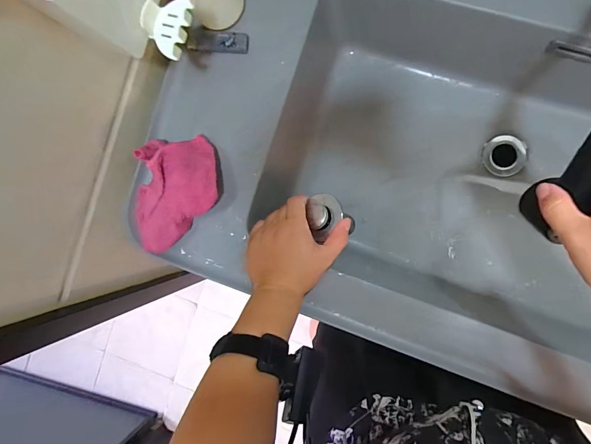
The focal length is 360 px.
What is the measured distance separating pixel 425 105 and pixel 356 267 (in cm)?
26.3

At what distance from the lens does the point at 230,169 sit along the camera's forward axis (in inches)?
17.70

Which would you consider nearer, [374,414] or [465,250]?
[374,414]

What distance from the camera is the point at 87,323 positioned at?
516mm

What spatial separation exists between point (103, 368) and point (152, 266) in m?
1.10

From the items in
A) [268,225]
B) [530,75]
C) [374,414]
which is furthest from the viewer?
[530,75]

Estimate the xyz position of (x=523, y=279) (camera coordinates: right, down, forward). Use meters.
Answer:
(0.331, 0.083, 0.517)

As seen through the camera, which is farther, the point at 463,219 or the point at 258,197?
the point at 463,219

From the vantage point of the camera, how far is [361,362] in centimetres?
50.9

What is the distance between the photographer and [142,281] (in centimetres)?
60.6

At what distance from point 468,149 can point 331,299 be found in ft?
1.01

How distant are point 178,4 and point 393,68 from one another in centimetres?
31.8

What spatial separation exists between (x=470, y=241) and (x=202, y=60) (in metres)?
0.45

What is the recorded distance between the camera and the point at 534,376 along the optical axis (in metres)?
0.39

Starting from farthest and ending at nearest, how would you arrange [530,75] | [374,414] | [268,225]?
[530,75]
[268,225]
[374,414]

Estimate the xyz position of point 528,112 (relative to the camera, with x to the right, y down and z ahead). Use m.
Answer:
(0.330, -0.154, 0.505)

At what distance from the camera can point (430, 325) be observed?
0.43 meters

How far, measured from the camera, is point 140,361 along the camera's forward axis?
140.2cm

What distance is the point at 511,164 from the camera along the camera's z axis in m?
0.52

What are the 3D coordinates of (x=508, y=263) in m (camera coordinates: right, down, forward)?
(0.313, 0.060, 0.526)

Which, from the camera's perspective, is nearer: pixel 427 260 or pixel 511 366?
pixel 511 366

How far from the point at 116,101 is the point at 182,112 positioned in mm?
71

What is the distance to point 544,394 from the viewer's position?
0.39 metres
